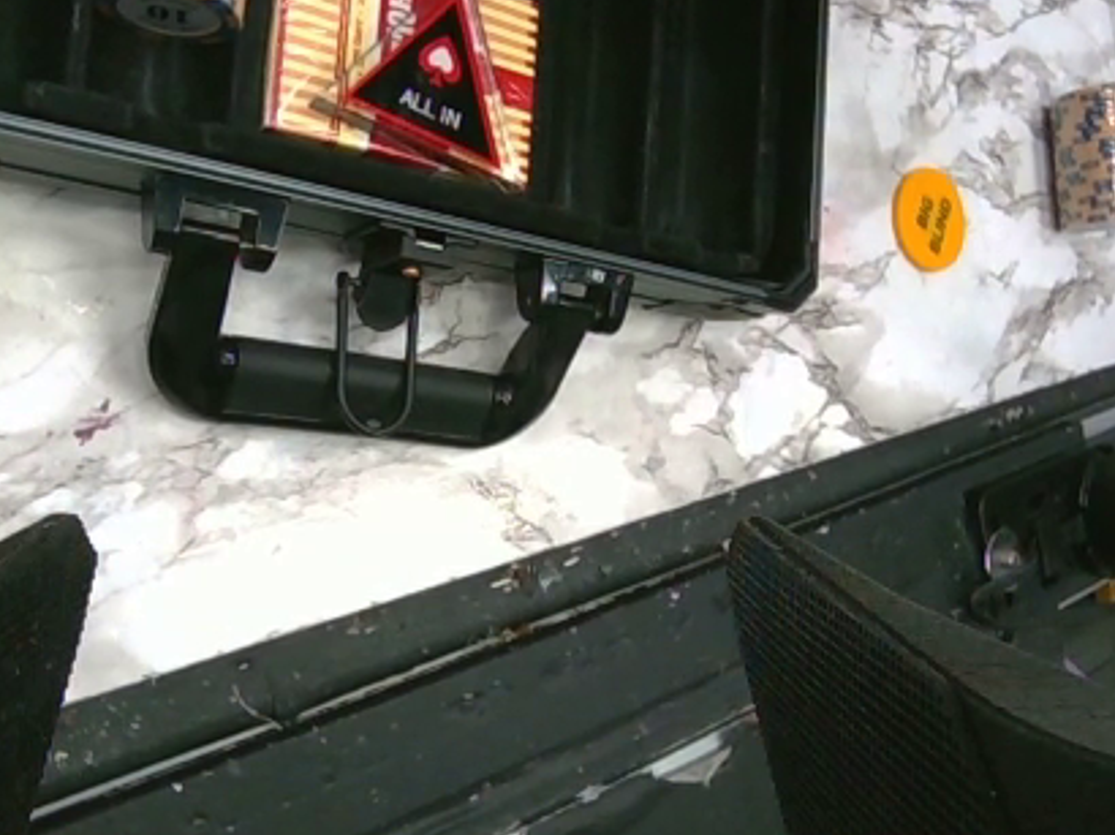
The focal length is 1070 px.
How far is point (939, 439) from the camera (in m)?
0.502
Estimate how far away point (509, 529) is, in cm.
37.7
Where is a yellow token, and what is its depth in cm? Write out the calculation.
Position in the image: (925, 202)
Endpoints: (928, 167), (928, 270)
Size in the image = 270 - 167 = 103 px
True size ≈ 4.9 cm
Depth = focal length * true size / size in the image = 1070 * 4.9 / 103 = 50.9 cm
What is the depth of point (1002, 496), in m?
0.512
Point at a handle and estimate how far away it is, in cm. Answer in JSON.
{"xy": [237, 379], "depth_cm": 30.7}
